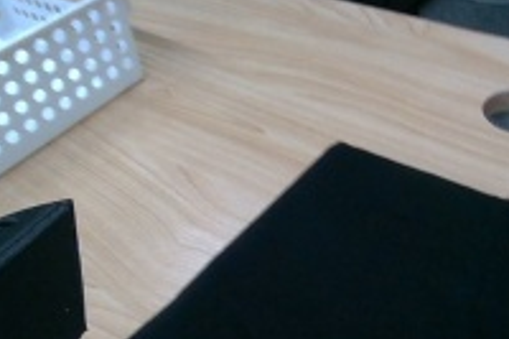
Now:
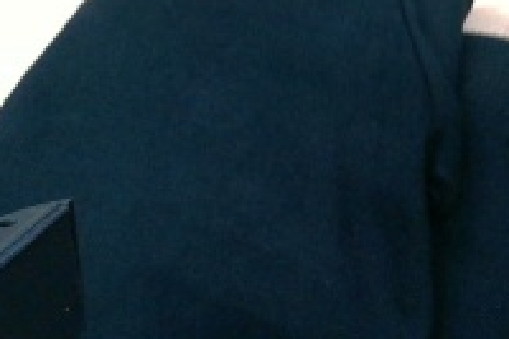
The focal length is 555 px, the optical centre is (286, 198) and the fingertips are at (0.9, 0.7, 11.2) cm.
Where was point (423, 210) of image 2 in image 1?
out of view
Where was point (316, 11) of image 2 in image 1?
[455, 228]
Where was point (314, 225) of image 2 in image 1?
out of view
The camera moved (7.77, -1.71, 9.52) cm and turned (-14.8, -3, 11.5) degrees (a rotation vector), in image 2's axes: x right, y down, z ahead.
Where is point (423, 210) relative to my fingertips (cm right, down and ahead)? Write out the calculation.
Match in image 1: out of view, so can't triangulate
Depth ≈ 12.1 cm
Right of the camera = (x - centre x) × depth / focal length = (423 - 286) × 12.1 / 555 = 3.0 cm
Down from the camera = (y - centre y) × depth / focal length = (210 - 198) × 12.1 / 555 = 0.3 cm
From the fingertips = (right, down, depth) - fingertips = (3.0, 0.3, 12.1) - (0.9, 0.7, 11.2) = (2.1, -0.4, 0.9) cm
Is that point where the fingertips would close? maybe
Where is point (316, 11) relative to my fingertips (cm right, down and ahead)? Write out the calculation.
Match in image 1: (455, 228)
Lens distortion: small
Corrected for the turn = (455, 228) rotated by (14.8, 3, -11.5) degrees = (480, 44)
Disparity in x = 480 - 316 = 164 px
Pixels from centre = 480 - 286 = 194 px
Depth = (focal length × move right - pixels from centre × move ahead) / disparity = (555 × 7.77 - 194 × 9.52) / 164 = (4312.35 - 1846.88) / 164 = 2465.47 / 164 = 15.0 cm
Right of the camera = (x - centre x) × depth / focal length = (316 - 286) × 15.0 / 555 = 0.8 cm
Down from the camera = (y - centre y) × depth / focal length = (11 - 198) × 15.0 / 555 = -5.1 cm
From the fingertips = (right, down, depth) - fingertips = (0.8, -5.1, 15.0) - (0.9, 0.7, 11.2) = (-0.1, -5.8, 3.8) cm
Is that point where the fingertips would close? no
